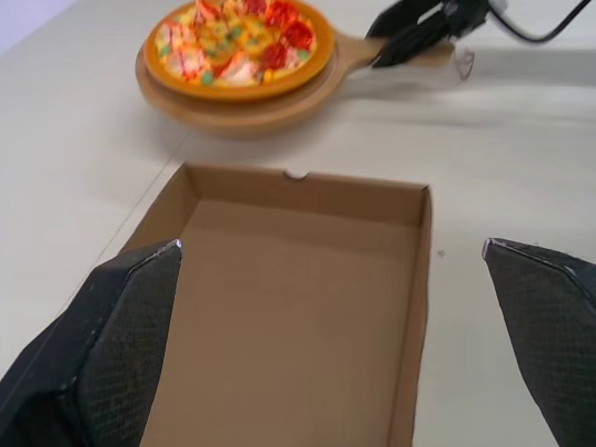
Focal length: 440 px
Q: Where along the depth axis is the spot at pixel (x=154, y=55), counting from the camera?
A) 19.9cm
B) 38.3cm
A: B) 38.3cm
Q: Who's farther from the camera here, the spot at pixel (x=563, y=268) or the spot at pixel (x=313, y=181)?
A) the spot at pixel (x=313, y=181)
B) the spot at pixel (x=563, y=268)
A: A) the spot at pixel (x=313, y=181)
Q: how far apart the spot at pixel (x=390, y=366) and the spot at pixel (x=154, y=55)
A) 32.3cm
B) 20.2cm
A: A) 32.3cm
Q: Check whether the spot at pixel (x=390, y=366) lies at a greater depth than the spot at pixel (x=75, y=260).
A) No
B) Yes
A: A) No
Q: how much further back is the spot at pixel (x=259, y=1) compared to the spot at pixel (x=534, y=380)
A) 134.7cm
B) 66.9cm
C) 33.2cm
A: C) 33.2cm
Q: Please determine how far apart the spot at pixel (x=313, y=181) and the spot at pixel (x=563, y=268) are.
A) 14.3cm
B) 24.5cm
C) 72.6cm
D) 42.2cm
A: B) 24.5cm
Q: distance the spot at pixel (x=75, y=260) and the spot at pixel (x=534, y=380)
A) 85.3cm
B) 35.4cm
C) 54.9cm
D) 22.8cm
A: B) 35.4cm
